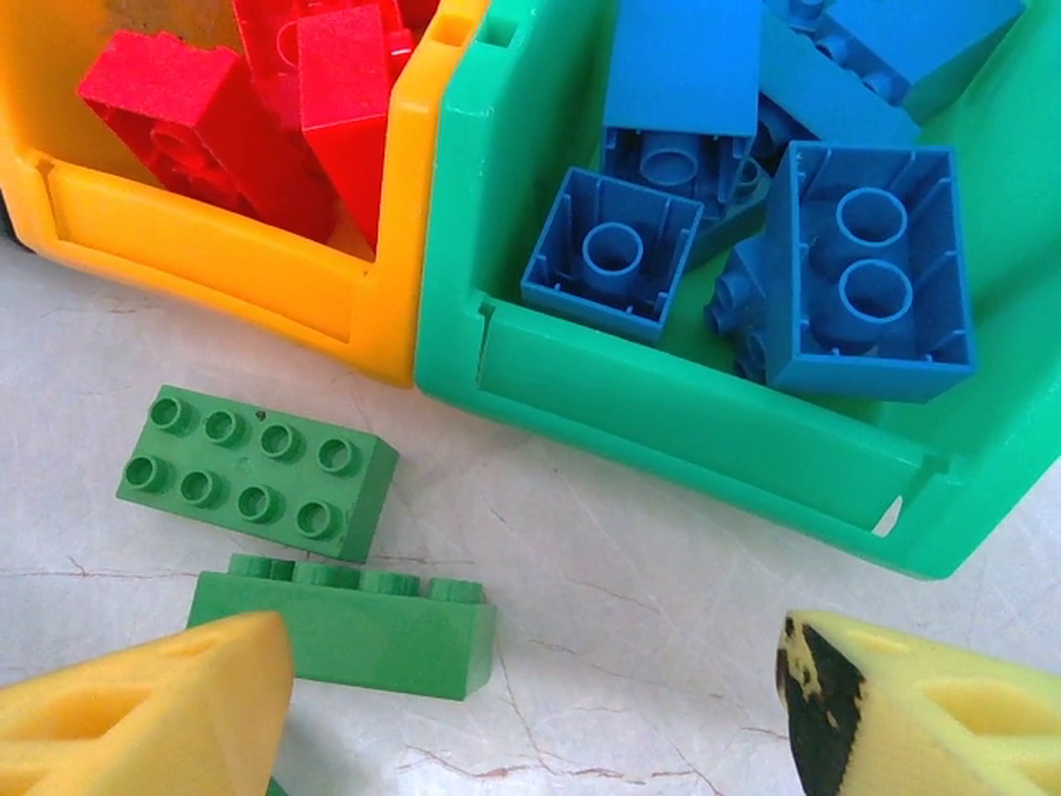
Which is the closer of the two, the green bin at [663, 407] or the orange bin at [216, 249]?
green bin
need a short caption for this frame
Toy bricks being sorted by color into plastic bins.
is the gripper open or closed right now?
The gripper is open, with its two yellow fingers spread apart.
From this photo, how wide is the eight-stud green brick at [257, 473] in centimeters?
3.1
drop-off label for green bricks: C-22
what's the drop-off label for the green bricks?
C-22
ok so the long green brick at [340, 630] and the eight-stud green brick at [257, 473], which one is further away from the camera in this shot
eight-stud green brick
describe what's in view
Two yellow gripper fingers point at a pale marbled surface with green toy bricks on it, next to a yellow-orange bin of red bricks and a green bin of blue bricks.
